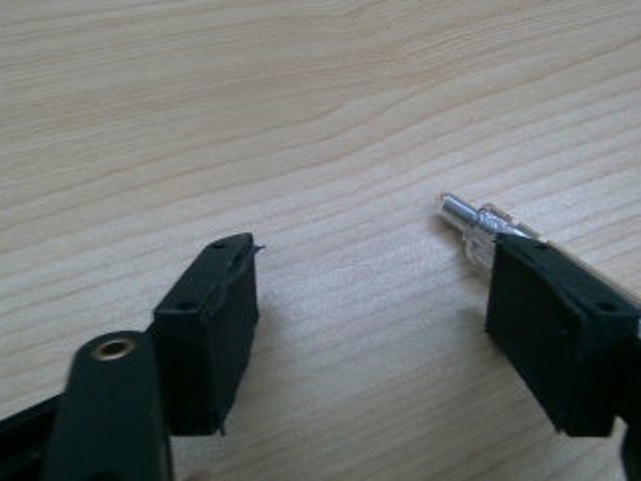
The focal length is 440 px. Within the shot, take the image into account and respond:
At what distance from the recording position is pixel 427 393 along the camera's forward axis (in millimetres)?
98

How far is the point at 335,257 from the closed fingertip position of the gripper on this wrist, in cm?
0.9

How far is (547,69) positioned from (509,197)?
0.203 feet

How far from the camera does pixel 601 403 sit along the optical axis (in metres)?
0.065

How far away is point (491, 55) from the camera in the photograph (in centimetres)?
15.7

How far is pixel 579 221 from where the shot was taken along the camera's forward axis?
0.393 feet

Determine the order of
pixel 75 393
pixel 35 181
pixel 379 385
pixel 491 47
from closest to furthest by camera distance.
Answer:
1. pixel 75 393
2. pixel 379 385
3. pixel 35 181
4. pixel 491 47

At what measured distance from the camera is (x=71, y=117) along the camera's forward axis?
0.480ft

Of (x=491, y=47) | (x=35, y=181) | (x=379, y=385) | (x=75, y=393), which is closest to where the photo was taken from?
(x=75, y=393)

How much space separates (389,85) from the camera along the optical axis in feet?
0.492

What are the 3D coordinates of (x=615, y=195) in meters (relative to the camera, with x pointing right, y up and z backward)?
(0.086, 0.013, -0.124)

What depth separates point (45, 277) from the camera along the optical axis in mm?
116

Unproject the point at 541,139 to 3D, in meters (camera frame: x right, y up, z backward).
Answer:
(0.070, 0.032, -0.136)

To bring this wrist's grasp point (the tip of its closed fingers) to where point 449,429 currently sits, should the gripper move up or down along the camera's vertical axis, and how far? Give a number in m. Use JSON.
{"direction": "down", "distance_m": 0.034}

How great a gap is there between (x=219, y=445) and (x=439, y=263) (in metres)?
0.069

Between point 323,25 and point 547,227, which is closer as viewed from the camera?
point 547,227

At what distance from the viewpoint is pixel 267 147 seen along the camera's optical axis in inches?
5.39

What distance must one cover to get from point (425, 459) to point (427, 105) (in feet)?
0.351

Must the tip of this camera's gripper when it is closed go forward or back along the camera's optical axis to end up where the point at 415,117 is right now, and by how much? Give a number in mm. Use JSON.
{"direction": "forward", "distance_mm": 29}

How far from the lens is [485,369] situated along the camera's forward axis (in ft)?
0.329

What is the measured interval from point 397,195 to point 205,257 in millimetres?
63

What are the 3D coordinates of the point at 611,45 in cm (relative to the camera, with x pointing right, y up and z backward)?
(10.9, 7.3, -15.8)

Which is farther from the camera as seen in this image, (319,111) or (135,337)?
(319,111)

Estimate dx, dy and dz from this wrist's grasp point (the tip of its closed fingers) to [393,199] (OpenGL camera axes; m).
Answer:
(0.009, 0.019, -0.012)

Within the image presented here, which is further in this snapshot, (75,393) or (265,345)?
(265,345)

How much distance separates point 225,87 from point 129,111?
0.108ft

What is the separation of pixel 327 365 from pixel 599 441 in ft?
0.199
